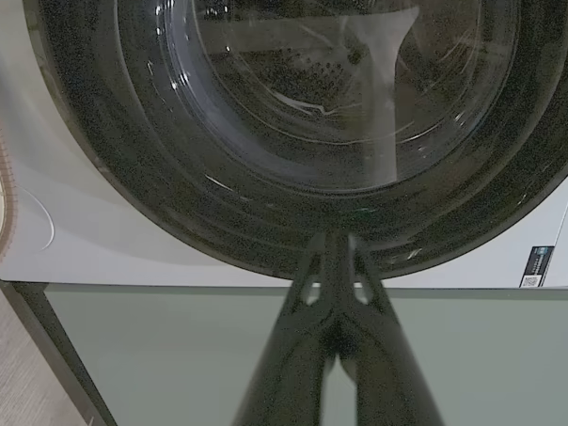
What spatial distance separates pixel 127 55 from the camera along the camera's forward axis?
0.396 metres

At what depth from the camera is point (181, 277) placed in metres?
0.601

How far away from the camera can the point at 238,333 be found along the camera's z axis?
0.661 metres

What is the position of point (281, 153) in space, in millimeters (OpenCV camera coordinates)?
(-3, -59, 467)

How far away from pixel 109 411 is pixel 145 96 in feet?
2.309

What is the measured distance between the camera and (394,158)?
0.453m

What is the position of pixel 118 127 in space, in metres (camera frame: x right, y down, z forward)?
(-0.147, -0.077, 0.428)

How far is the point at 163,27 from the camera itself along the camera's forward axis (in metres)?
0.403

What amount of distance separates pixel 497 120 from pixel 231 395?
1.974 feet

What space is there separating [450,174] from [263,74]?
20.1 cm

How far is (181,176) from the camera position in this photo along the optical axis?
0.459 meters

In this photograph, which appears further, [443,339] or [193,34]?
[443,339]

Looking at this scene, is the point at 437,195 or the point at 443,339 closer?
the point at 437,195

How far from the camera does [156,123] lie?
43.1 cm

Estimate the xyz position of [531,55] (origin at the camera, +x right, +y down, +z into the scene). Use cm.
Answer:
(20.4, -13.0, 35.5)

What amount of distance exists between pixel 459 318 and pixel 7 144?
54.9 centimetres

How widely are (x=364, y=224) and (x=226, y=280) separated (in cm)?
20.9

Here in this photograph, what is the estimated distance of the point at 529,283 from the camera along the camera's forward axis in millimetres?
513

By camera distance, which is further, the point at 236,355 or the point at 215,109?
the point at 236,355

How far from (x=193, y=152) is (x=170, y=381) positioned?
0.465 metres

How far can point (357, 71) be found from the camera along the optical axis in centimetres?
41.8
